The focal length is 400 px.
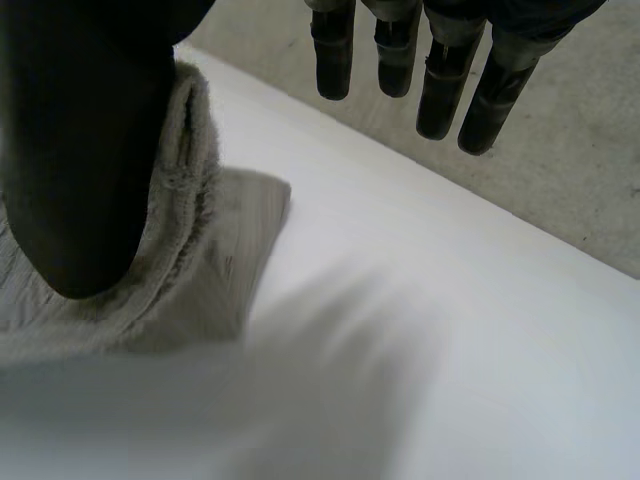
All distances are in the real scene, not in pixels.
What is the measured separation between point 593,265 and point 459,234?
0.229m

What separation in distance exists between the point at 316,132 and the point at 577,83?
380mm

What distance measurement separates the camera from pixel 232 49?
842 millimetres

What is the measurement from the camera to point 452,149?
25.77 inches

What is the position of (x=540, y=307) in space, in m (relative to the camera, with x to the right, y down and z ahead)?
(0.242, 0.077, 0.423)

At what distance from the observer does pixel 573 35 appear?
530 millimetres

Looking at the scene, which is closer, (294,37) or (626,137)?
(626,137)

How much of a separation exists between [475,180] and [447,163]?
0.054 meters

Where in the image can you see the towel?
[200, 260]

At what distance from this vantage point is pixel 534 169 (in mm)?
597

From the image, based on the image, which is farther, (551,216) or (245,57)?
(245,57)

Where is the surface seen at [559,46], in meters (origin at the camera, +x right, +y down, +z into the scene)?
(0.337, -0.264, 0.541)

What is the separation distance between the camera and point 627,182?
1.773ft

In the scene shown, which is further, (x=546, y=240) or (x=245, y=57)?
(x=245, y=57)

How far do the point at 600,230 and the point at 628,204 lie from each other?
0.049m

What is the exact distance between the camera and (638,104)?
51.3 cm

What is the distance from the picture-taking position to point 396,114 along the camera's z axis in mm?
690

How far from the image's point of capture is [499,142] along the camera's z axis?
613 mm
